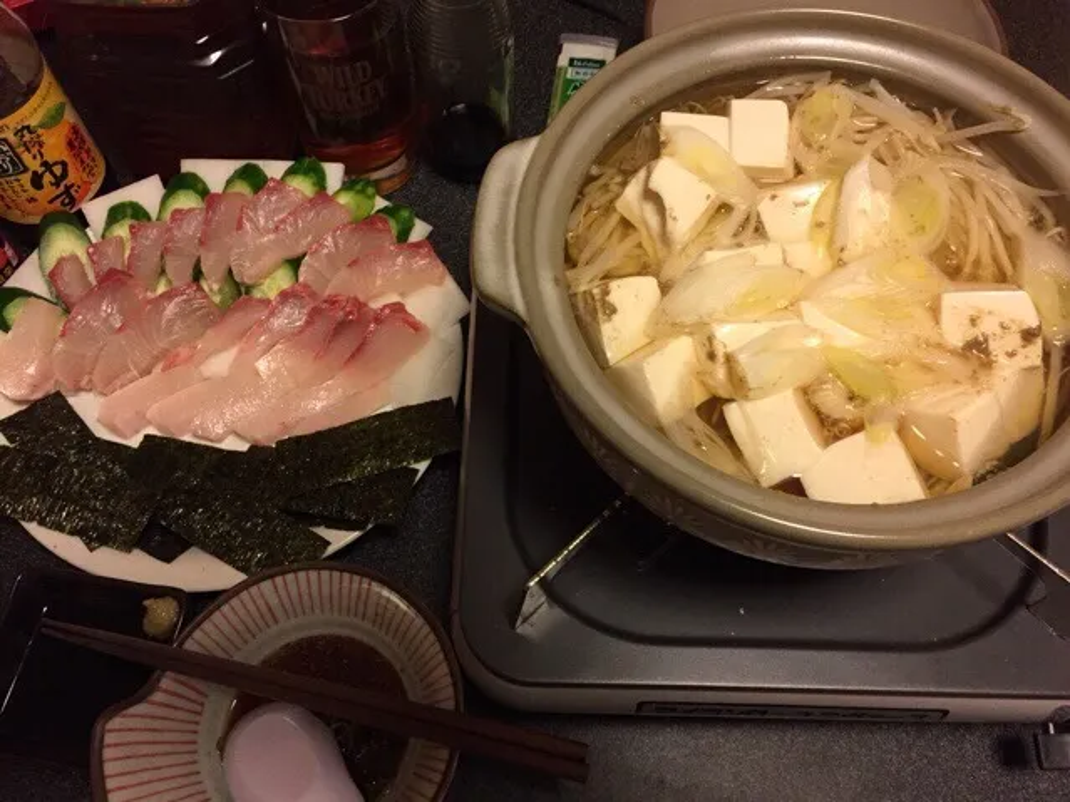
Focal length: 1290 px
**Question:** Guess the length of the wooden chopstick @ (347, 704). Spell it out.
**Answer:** Two hundred four millimetres

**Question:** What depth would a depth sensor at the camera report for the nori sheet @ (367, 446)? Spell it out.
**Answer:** Five hundred eighty millimetres

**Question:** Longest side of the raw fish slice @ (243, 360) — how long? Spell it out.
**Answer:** Ninety-eight millimetres

